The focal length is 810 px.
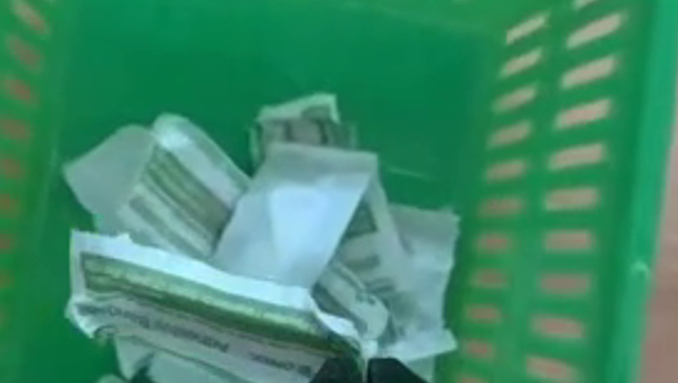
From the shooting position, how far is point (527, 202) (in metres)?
0.148

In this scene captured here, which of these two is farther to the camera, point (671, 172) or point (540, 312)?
point (671, 172)

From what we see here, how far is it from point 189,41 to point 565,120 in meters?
0.075

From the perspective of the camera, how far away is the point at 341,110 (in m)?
0.169

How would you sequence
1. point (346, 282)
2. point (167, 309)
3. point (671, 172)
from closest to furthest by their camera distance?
1. point (167, 309)
2. point (346, 282)
3. point (671, 172)

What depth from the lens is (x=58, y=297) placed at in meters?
0.158

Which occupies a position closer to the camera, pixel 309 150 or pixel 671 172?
pixel 309 150

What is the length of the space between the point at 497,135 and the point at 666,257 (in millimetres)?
49

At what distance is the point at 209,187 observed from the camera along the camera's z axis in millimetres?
153

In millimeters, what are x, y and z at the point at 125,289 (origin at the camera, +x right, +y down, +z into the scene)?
(-32, 15, 120)

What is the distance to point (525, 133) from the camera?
0.507 ft

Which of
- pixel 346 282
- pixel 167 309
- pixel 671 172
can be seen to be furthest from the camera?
pixel 671 172

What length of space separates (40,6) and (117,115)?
2.5 centimetres

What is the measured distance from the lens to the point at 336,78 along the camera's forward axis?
170 mm

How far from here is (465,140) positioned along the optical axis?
0.560 feet

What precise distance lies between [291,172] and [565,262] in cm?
5.3

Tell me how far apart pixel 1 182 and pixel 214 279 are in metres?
0.051

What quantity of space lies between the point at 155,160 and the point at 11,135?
0.086ft

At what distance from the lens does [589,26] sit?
0.459 ft

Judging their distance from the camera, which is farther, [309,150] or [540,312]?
[309,150]

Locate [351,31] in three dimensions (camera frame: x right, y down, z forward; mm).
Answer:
(2, -33, 171)

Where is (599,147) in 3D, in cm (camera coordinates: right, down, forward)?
(4.1, -0.7, 13.1)

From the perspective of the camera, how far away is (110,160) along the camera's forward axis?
0.159m
